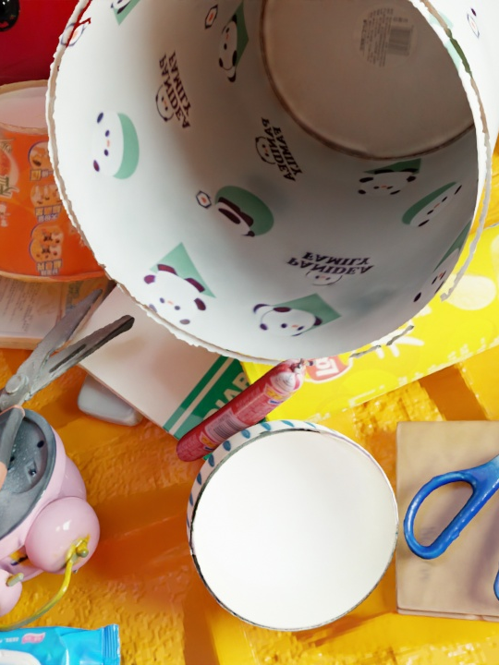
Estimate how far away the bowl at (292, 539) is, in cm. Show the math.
Edge pixels: (186, 525), (397, 525)
Physical size ≈ 12.2 cm
Size in pixels = 397 - 186 = 211 px
Focal length ≈ 850 px
Depth = focal length × physical size / size in pixels = 850 × 12.2 / 211 = 49.1 cm
